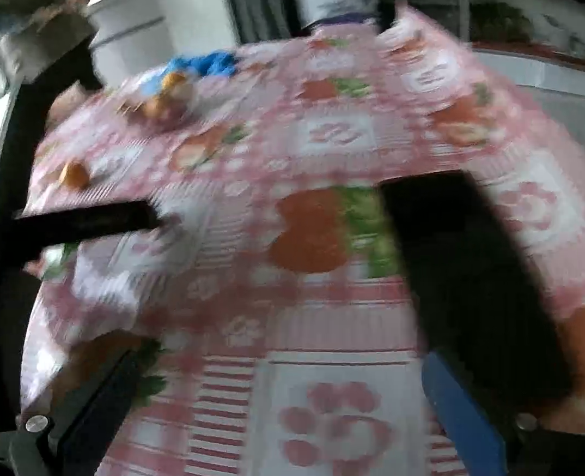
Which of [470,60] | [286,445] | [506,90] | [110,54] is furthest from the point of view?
[110,54]

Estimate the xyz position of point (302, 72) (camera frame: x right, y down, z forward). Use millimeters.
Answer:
(15, -230, 427)

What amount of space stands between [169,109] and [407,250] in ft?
1.010

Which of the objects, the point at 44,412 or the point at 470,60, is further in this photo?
the point at 470,60

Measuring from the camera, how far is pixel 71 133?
48.8 cm

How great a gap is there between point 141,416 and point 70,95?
2.671 feet

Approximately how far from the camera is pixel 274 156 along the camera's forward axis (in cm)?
27.5

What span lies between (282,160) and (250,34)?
3.868 ft

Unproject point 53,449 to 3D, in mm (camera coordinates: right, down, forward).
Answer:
(-54, 47, 50)

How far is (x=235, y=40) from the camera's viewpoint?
3.892 ft

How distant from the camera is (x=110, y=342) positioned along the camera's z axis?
0.556 feet

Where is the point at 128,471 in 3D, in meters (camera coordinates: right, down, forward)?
(-0.076, 0.108, 0.114)

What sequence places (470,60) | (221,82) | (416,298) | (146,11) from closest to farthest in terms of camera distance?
(416,298) < (470,60) < (221,82) < (146,11)

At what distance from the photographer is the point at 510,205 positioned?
0.183 metres

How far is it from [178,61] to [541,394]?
2.164 feet

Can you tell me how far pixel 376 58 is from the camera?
0.436 m

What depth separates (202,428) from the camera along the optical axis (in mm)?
129

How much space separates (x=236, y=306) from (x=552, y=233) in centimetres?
19.0

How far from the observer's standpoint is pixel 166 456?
0.120 m

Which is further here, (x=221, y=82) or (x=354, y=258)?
(x=221, y=82)

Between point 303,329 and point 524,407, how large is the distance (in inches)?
4.38

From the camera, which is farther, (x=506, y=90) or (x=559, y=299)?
(x=506, y=90)

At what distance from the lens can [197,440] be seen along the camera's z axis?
125 millimetres
